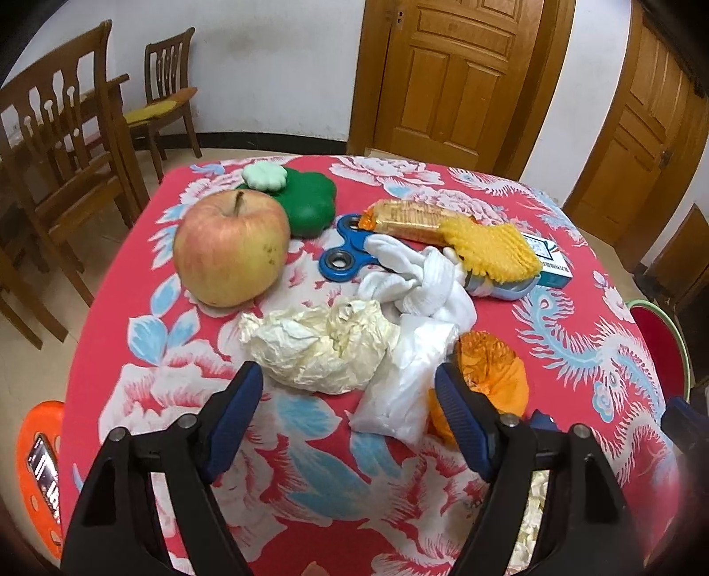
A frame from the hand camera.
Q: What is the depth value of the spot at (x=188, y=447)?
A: Roughly 5.9 cm
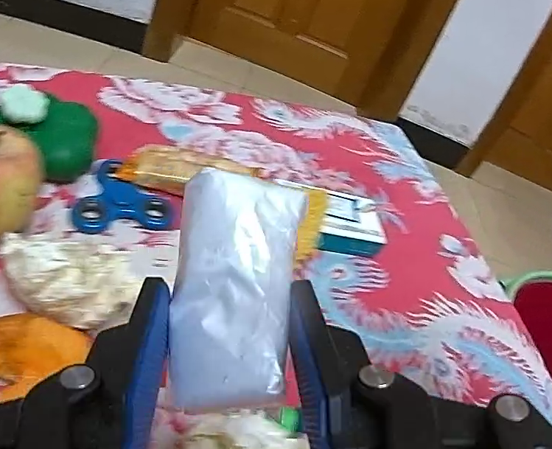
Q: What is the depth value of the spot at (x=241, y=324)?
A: Roughly 11.3 cm
